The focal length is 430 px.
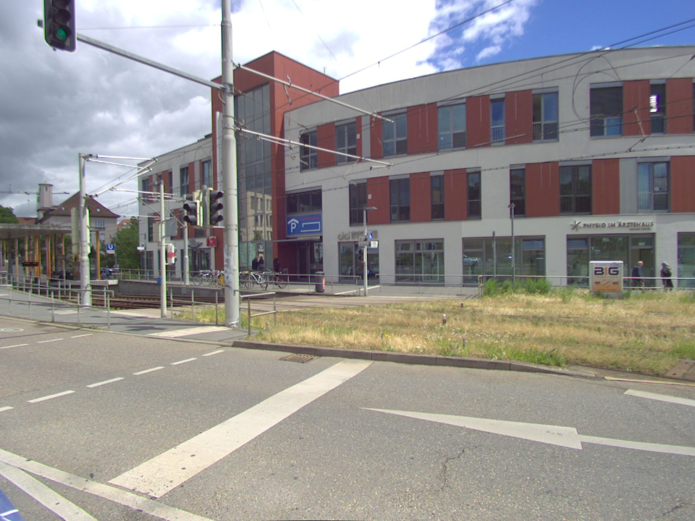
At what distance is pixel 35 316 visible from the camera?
13.7 m

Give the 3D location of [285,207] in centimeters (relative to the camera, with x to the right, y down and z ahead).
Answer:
(-460, -380, 3172)

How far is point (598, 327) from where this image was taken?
997 centimetres

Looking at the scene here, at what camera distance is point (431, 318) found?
11.4 m

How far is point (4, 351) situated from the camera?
7703 mm

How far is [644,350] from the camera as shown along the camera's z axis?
753 centimetres

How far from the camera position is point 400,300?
18238mm

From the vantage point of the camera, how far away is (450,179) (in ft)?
84.5

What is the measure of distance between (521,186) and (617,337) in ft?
57.9

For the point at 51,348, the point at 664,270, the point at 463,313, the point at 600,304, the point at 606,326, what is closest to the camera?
the point at 51,348

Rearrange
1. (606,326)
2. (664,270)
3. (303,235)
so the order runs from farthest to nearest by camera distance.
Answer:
(303,235) → (664,270) → (606,326)

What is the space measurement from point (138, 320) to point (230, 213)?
4.95 m

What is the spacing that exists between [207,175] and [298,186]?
37.9 feet

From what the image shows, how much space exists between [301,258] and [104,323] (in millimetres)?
21917

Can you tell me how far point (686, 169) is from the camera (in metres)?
23.8

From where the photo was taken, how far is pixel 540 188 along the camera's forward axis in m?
24.5

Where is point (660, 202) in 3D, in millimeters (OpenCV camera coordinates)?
(16435, -2956, 24031)

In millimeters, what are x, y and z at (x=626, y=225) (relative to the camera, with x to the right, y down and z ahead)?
(14618, -1813, 23870)

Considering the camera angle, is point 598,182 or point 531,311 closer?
point 531,311

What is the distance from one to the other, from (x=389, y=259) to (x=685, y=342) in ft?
64.2

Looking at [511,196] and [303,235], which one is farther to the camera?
[303,235]

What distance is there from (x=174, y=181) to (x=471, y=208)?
29162 mm

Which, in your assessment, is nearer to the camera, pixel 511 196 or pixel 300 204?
pixel 511 196
